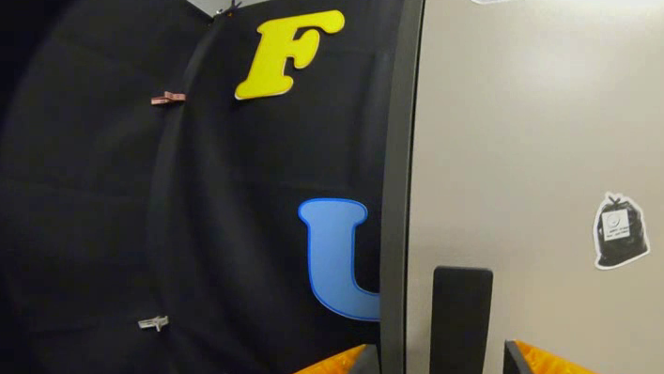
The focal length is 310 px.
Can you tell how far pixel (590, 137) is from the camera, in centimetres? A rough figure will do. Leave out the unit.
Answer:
16
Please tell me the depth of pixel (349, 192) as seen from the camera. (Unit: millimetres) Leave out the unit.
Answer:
634
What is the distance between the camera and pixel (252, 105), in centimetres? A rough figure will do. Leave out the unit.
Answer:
75
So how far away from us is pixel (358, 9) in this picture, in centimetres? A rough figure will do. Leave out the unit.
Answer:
72
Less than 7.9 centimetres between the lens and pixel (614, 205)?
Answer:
no
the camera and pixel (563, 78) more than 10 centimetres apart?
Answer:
yes
